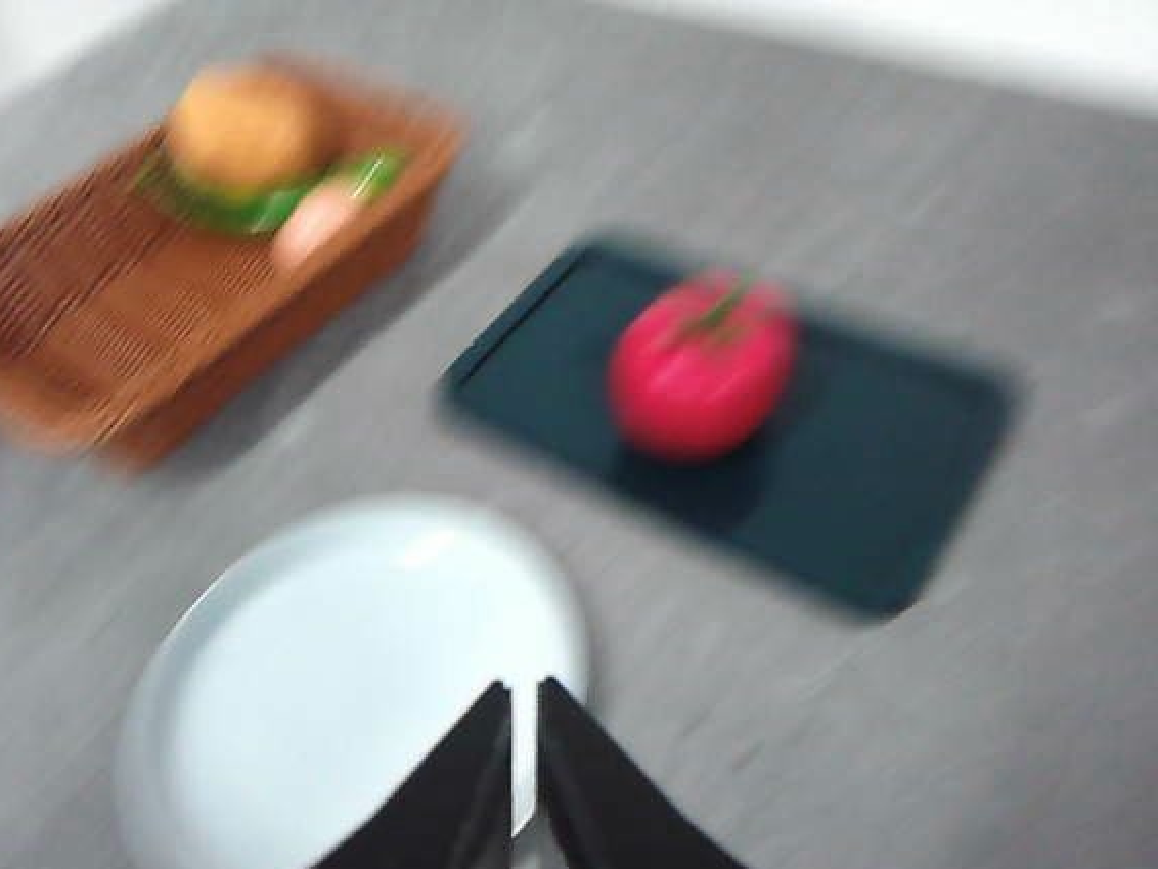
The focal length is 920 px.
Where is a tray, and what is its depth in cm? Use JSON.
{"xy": [101, 326], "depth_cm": 57.2}
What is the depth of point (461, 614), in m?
0.420
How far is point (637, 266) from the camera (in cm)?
56.4
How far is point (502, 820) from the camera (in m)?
0.104
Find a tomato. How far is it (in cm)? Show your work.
Location: (700, 367)
Opposite edges: (647, 308), (761, 422)
Size in pixels = sqrt((761 - 647)^2 + (422 - 308)^2) = 161 px
Real size ≈ 7.6 cm
Depth = focal length * real size / size in pixels = 920 * 7.6 / 161 = 43.4 cm
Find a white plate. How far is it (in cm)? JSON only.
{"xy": [301, 690], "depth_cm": 40.5}
